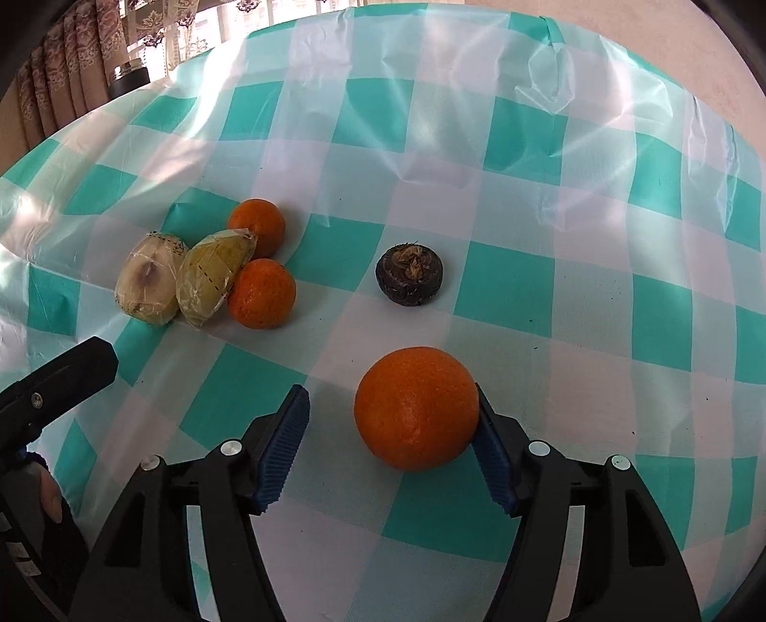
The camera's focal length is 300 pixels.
With the teal-and-white checked plastic cloth at (589, 206) as the goal, is the required motion of the orange at (416, 402) to the left or to the right in the image? Answer: right
Looking at the gripper camera image, is the dark round fruit at (408, 273) narrower than 74 millimeters? Return a boolean. Answer: True
Which horizontal direction in the frame leads the teal-and-white checked plastic cloth at (589, 206) to the dark round fruit at (408, 273)? Answer: left
Does moving the teal-and-white checked plastic cloth at (589, 206) to where the orange at (416, 402) is mean moving it farther from the camera or closer to the camera? Answer: closer
Looking at the frame, which way is the dark round fruit at (408, 273) from the orange at (416, 402), up or down? Answer: up
The teal-and-white checked plastic cloth at (589, 206) won't move. To reach it, does the orange at (416, 402) go up or down in the image? Answer: up
Is the dark round fruit at (408, 273) closer to the camera or farther from it than the orange at (416, 402)? Answer: farther
